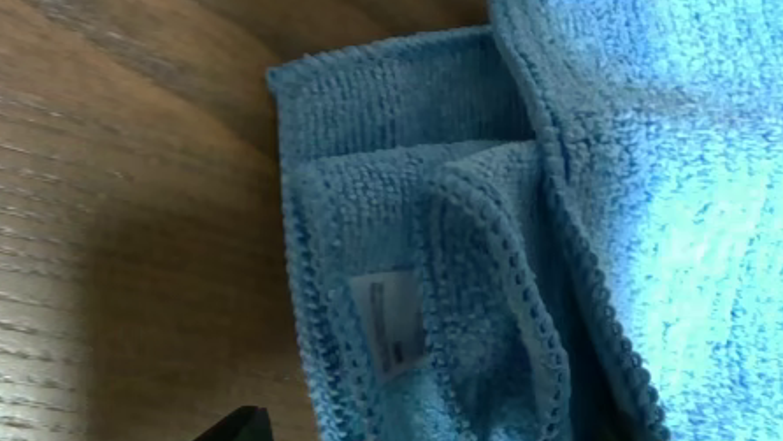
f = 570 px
Measure the small white tag for me, longest side.
1.8 cm.
What's the small white tag's width?
1.0 cm.
How far off is the small white tag from whoever took this picture?
9.8 cm.
